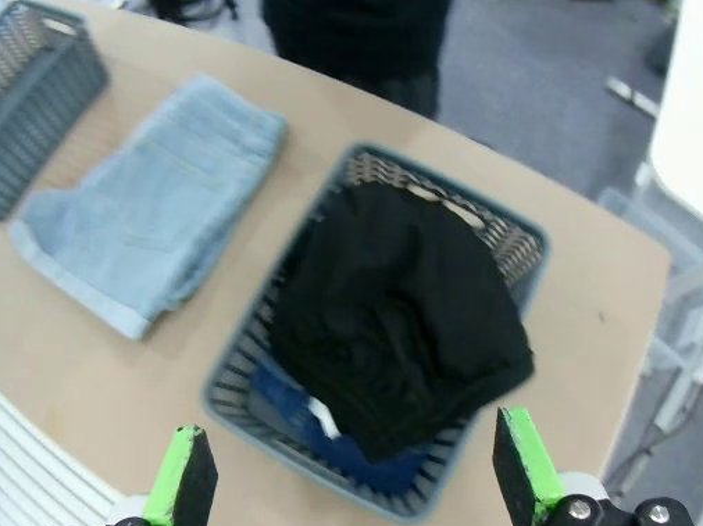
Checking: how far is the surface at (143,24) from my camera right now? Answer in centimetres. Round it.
73

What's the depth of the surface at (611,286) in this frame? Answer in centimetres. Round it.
58

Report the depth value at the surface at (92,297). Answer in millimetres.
550

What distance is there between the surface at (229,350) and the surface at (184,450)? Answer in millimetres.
320

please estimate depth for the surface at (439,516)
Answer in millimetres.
492

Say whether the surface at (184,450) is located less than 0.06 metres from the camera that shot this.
no

